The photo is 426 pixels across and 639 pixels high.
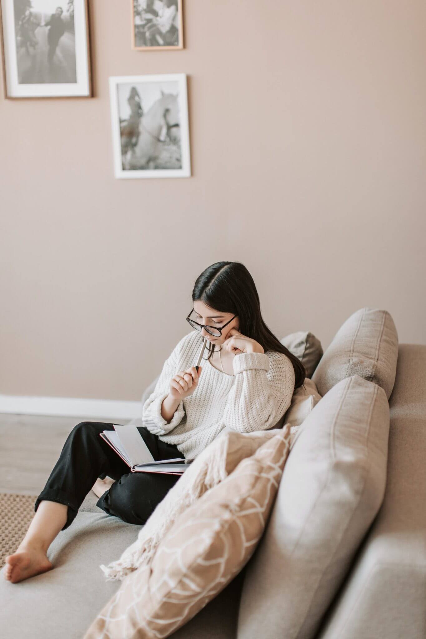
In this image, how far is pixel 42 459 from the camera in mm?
2562

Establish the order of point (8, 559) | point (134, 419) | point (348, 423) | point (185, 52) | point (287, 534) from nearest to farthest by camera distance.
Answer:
point (287, 534)
point (348, 423)
point (8, 559)
point (134, 419)
point (185, 52)

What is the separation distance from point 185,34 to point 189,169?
23.0 inches

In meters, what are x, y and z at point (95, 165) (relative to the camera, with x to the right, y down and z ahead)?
(-0.57, -0.74, 2.74)

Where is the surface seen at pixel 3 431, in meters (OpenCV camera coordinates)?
(-1.06, 0.56, 2.87)

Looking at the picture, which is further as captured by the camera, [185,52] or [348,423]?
[185,52]

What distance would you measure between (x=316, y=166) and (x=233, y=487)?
77.4 inches

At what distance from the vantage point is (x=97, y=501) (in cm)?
157

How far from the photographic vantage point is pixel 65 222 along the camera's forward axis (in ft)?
9.27

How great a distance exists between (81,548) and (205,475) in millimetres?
479

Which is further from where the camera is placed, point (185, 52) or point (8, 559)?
point (185, 52)

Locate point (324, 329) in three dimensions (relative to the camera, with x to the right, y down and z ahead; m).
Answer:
(0.53, 0.05, 2.71)

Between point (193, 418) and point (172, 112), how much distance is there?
61.3 inches

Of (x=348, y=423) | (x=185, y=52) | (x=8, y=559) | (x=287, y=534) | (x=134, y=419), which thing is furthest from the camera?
(x=185, y=52)

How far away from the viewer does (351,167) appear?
8.32 feet

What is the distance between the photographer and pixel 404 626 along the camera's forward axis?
0.79m

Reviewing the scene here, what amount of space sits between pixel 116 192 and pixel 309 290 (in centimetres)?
104

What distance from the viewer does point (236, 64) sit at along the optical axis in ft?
8.30

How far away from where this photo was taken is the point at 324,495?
2.68ft

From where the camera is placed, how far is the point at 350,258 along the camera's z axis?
2.61 m

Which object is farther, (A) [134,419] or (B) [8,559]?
(A) [134,419]

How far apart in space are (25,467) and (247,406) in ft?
4.56

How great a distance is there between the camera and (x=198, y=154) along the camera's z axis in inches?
104
